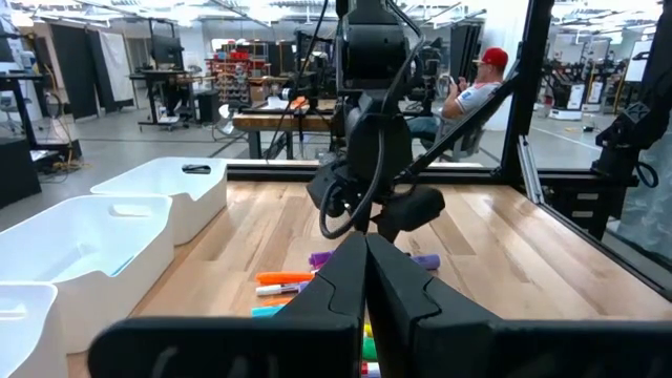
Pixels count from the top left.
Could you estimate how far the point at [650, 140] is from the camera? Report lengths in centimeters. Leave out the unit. 70.6
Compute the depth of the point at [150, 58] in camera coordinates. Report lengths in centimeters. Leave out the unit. 444.0
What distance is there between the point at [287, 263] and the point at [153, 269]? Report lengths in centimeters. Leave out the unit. 16.0
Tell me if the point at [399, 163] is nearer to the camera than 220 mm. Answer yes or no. no
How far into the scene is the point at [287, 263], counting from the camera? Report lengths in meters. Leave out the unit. 0.455
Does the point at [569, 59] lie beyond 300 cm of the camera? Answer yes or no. yes
